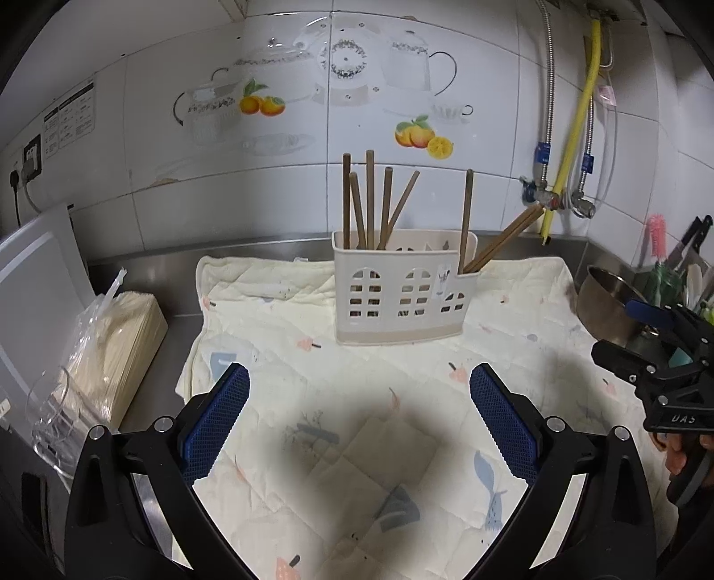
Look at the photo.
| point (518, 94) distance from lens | 337 millimeters |
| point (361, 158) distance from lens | 374 millimeters |
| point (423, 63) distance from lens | 301 millimeters |
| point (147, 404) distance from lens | 256 millimeters |
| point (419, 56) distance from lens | 294 millimeters |
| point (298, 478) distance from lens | 209 millimeters |
